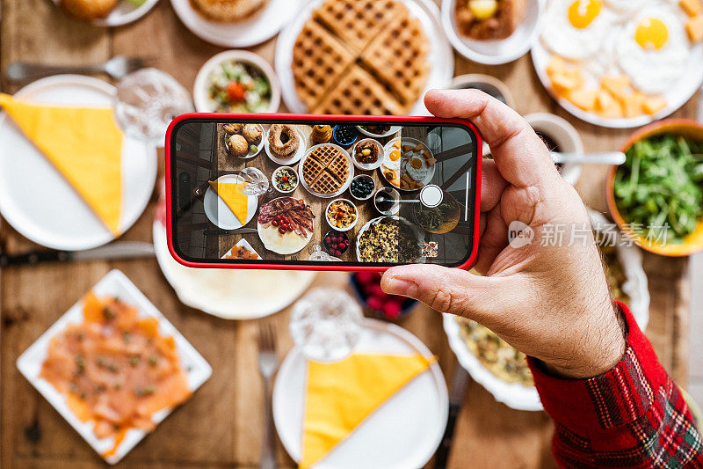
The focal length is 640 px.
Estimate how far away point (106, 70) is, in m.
0.428
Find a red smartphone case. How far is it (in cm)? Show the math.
Position in the image: (318, 118)
Edges: (168, 189), (479, 176)
Span in pixels = √((479 − 168)² + (189 − 176)²) = 311 px
Physical span ≈ 15.1 cm
Depth = focal length × physical span / span in pixels = 640 × 15.1 / 311 = 31.1 cm
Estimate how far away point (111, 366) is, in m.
0.441
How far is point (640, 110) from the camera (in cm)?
42.2
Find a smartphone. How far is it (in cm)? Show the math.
Position in the image: (322, 190)
Edges: (166, 190), (480, 190)
Span in pixels = 480 − 166 = 314 px
Physical span ≈ 15.3 cm
Depth = focal length × physical span / span in pixels = 640 × 15.3 / 314 = 31.2 cm
